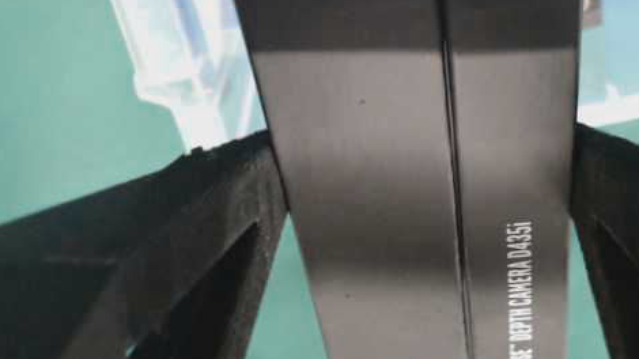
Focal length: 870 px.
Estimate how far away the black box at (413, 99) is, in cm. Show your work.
Real size ~ 4.9 cm
Opposite edges: (263, 99), (577, 99)
Size in the image = 577 - 263 = 314 px
Distance from the camera = focal length * real size / size in the image = 870 * 4.9 / 314 = 13.6 cm
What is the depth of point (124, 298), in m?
0.092
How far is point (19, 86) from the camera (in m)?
0.490
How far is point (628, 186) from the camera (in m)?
0.125
